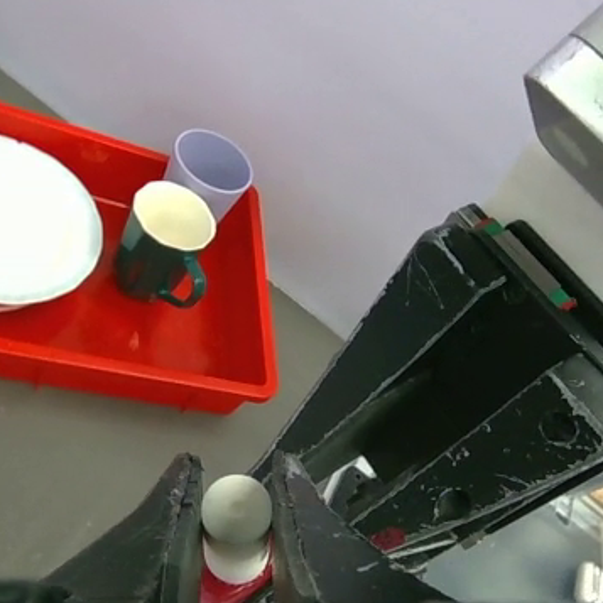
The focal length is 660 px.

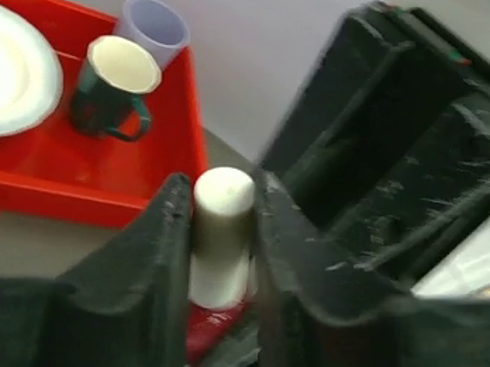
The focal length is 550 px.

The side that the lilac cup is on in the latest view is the left.
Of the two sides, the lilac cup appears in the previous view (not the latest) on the left.
